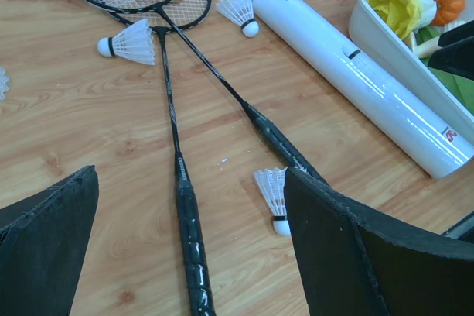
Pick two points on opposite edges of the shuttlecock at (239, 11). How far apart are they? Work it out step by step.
True span ≈ 4.8 cm
Opposite edges: (224, 15), (252, 9)
Span in pixels = √((252 − 224)² + (15 − 9)²) = 29 px
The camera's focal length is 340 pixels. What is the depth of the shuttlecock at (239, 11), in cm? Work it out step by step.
Distance from the camera = focal length × true span ÷ span in pixels = 340 × 4.8 ÷ 29 = 56.3 cm
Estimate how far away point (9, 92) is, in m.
0.43
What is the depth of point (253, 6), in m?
0.56
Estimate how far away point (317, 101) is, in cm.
52.2
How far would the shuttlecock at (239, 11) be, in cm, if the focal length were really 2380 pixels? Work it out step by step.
Distance from the camera = focal length × true span ÷ span in pixels = 2380 × 4.8 ÷ 29 = 393.9 cm
